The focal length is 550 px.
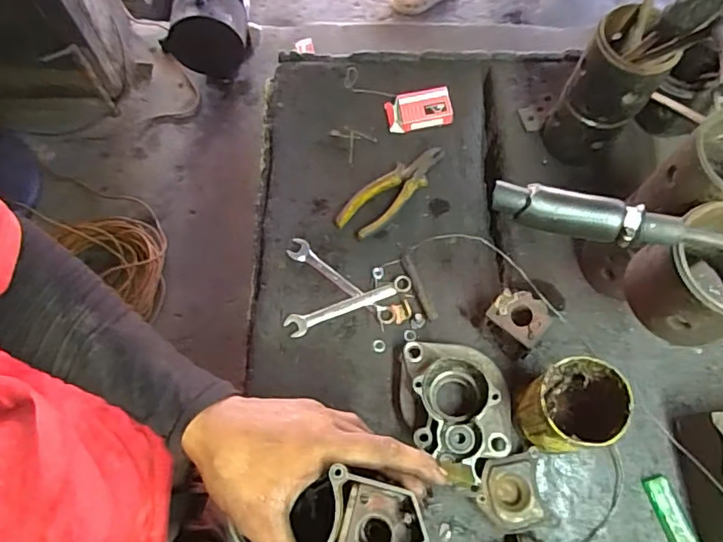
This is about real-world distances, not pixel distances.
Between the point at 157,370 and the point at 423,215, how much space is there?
37.6cm

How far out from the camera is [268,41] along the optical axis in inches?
72.94

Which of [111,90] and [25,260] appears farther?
[111,90]

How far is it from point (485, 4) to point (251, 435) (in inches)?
94.11

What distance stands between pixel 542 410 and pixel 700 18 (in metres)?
0.331

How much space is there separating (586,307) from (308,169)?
0.366 m

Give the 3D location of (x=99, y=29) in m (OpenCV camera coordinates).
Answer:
(-0.730, -0.674, 1.537)

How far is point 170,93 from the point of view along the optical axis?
1761 mm

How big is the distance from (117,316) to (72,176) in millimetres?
1446

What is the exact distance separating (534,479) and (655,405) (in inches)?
6.12

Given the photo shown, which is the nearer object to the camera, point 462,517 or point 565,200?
point 565,200

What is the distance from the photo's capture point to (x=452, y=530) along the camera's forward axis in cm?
52.8

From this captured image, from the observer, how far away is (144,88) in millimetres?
1757

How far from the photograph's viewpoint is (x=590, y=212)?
0.379 m

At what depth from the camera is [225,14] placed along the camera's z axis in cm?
156.8

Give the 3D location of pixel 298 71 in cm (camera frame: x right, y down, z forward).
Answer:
(-8.3, -26.1, 72.2)

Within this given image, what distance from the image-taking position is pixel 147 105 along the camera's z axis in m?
1.745

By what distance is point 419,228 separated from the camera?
655 mm

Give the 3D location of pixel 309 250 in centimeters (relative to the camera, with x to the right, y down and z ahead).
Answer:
(-6.1, -2.4, 63.9)

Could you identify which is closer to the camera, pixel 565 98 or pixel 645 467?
pixel 645 467

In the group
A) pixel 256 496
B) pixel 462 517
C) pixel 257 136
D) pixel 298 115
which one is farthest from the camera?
pixel 257 136

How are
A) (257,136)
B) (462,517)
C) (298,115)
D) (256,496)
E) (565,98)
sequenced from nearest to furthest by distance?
(256,496) < (462,517) < (565,98) < (298,115) < (257,136)

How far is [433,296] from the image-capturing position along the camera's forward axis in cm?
63.2
